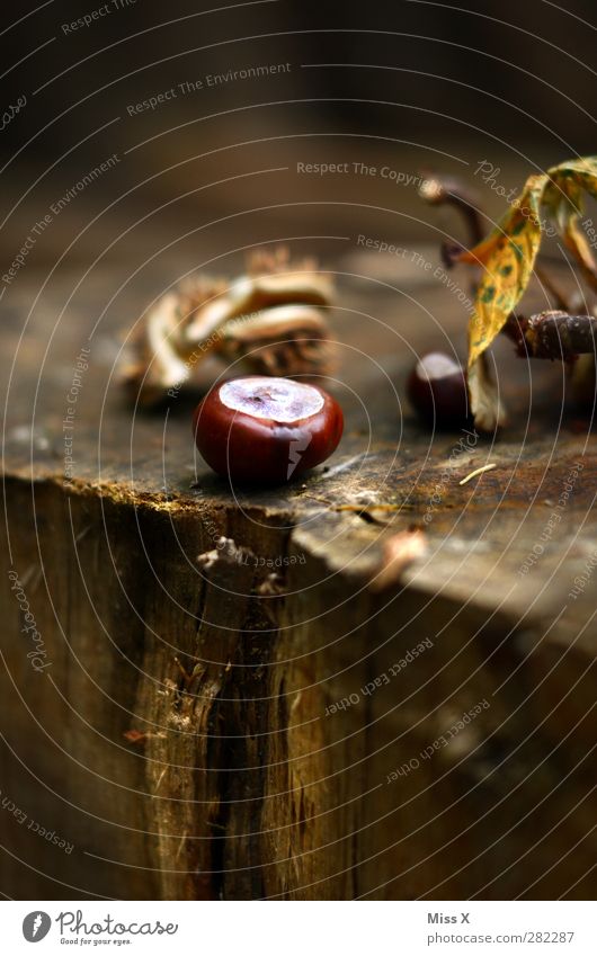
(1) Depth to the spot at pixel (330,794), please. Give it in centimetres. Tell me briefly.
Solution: Roughly 30.6 centimetres.
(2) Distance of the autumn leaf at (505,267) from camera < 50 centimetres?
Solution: yes
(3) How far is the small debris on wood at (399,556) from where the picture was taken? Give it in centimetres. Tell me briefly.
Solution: Close to 28.6 centimetres.
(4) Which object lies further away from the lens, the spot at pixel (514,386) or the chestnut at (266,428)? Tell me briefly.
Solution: The spot at pixel (514,386) is deeper.
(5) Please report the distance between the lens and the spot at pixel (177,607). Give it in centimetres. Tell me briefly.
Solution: That's 32.1 centimetres.
